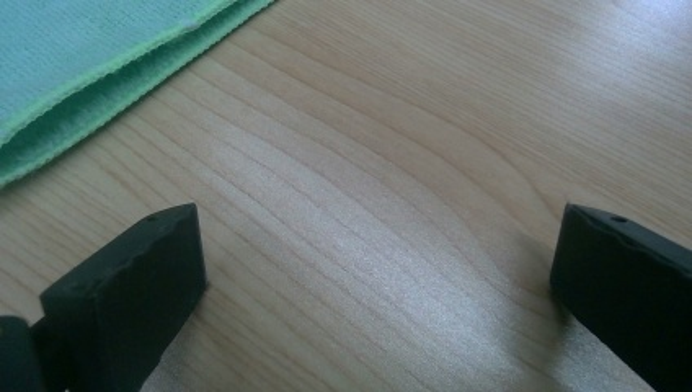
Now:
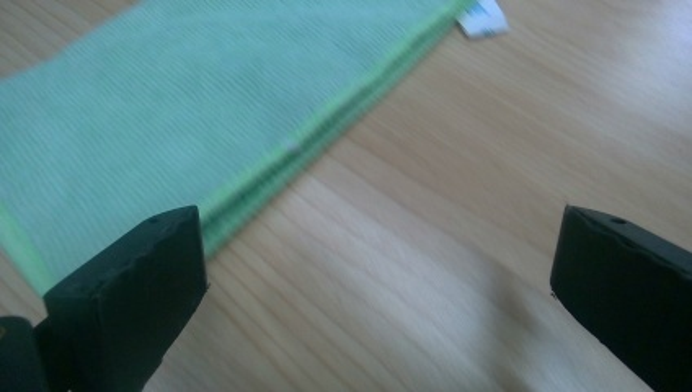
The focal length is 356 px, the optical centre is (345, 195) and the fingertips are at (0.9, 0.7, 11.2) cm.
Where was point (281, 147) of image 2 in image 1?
[178, 26]
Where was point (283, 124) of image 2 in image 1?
[182, 8]
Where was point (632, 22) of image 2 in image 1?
out of view
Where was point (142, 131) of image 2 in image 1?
[33, 15]
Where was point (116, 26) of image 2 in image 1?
out of view
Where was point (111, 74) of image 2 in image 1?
out of view
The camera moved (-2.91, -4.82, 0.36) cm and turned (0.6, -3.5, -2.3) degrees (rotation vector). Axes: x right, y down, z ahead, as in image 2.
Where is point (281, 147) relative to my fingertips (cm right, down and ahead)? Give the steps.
Match in image 1: (178, 26)
Lens distortion: small
With the camera's turn undone = (178, 26) rotated by (-0.6, 3.5, 2.3) degrees = (211, 29)
Shift in y = 29 - 147 = -118 px
Pixels from centre = 29 - 195 = -166 px
Depth = (focal length · move down - pixels from centre · move ahead) / shift = (356 · (-4.82) - (-166) · 0.36) / (-118) = (-1715.92 - (-59.76)) / (-118) = -1656.16 / (-118) = 14.0 cm
Right of the camera = (x - centre x) · depth / focal length = (281 - 345) · 14.0 / 356 = -2.5 cm
Down from the camera = (y - centre y) · depth / focal length = (147 - 195) · 14.0 / 356 = -1.9 cm
From the fingertips = (right, down, depth) - fingertips = (-2.5, -1.9, 14.0) - (0.9, 0.7, 11.2) = (-3.4, -2.6, 2.8) cm
Is that point where the fingertips would close? no
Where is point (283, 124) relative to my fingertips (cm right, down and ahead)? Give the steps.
Match in image 1: (182, 8)
Lens distortion: small
With the camera's turn undone = (182, 8) rotated by (-0.6, 3.5, 2.3) degrees = (216, 12)
Shift in y = 12 - 124 = -112 px
Pixels from centre = 12 - 195 = -183 px
Depth = (focal length · move down - pixels from centre · move ahead) / shift = (356 · (-4.82) - (-183) · 0.36) / (-112) = (-1715.92 - (-65.88)) / (-112) = -1650.04 / (-112) = 14.7 cm
Right of the camera = (x - centre x) · depth / focal length = (283 - 345) · 14.7 / 356 = -2.6 cm
Down from the camera = (y - centre y) · depth / focal length = (124 - 195) · 14.7 / 356 = -2.9 cm
From the fingertips = (right, down, depth) - fingertips = (-2.6, -2.9, 14.7) - (0.9, 0.7, 11.2) = (-3.5, -3.6, 3.5) cm
Is that point where the fingertips would close? no
